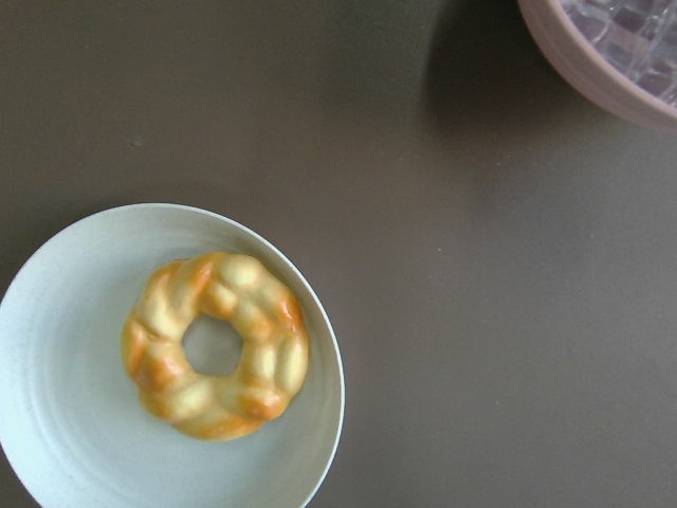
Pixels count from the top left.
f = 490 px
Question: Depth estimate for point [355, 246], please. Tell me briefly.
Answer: 28.1 cm from the camera.

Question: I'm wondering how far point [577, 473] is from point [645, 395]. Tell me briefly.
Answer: Just about 5.8 cm.

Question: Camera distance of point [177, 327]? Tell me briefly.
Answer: Roughly 26.8 cm.

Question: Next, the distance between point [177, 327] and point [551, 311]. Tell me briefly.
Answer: Approximately 20.8 cm.

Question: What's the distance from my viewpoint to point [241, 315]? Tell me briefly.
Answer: Point [241, 315] sits about 26.1 cm away.

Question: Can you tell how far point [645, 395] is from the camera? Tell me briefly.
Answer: About 27.2 cm.

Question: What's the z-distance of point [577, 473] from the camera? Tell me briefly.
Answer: Its depth is about 27.7 cm.

